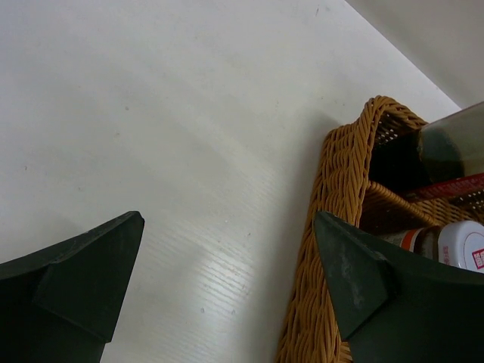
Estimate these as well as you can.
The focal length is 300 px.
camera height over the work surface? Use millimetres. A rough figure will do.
217 mm

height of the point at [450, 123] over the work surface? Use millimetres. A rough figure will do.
105 mm

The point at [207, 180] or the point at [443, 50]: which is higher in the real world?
the point at [443, 50]

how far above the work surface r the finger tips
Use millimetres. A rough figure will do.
81 mm

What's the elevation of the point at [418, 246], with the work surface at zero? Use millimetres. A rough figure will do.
78 mm

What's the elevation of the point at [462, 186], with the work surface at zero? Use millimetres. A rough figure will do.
97 mm

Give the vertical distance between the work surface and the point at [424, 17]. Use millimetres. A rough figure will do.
34 mm

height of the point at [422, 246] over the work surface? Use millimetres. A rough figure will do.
81 mm

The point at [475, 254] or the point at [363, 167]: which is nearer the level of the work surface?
the point at [363, 167]

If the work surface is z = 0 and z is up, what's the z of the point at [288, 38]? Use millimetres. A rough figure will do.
0 mm

